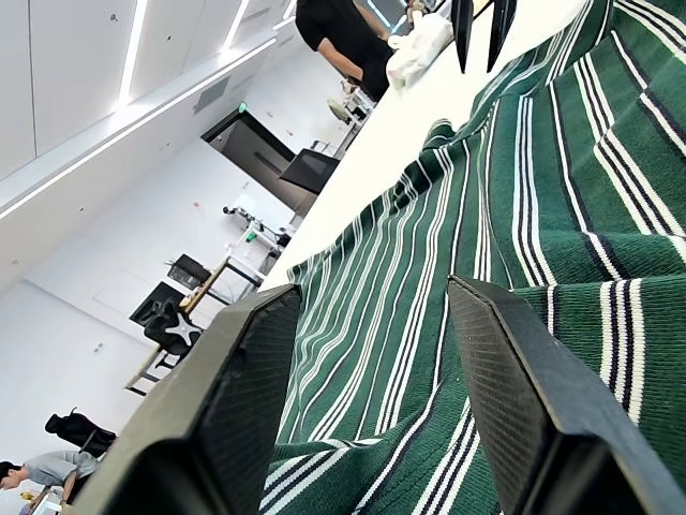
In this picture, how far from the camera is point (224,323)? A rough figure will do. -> 7 centimeters
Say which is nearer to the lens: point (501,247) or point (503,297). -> point (503,297)
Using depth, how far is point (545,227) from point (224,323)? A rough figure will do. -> 15 centimeters
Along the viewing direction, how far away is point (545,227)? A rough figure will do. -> 15 centimeters
